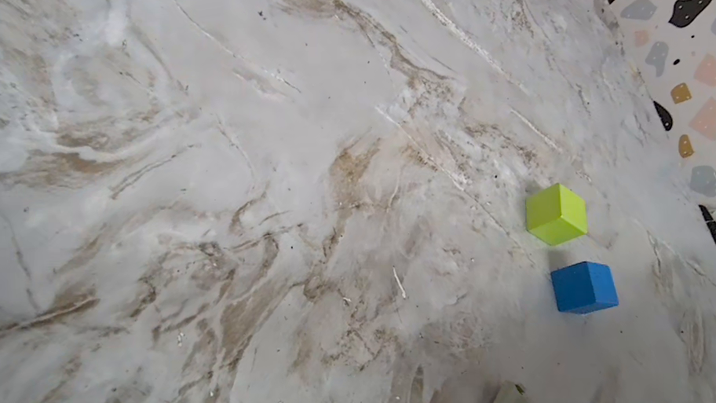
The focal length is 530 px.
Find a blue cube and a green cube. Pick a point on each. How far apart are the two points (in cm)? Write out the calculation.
Blue cube: pixel (584, 283), depth ≈ 38.6 cm
Green cube: pixel (553, 210), depth ≈ 39.7 cm
Difference in the image plane ≈ 5.3 cm
Depth difference = 39.7 - 38.6 = 1.1 cm
Distance = √(difference in the image plane² + depth difference²) = √(5.3² + 1.1²) = 5.4 cm
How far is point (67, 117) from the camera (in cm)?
25.1
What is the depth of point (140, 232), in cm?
25.2
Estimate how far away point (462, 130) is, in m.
0.411
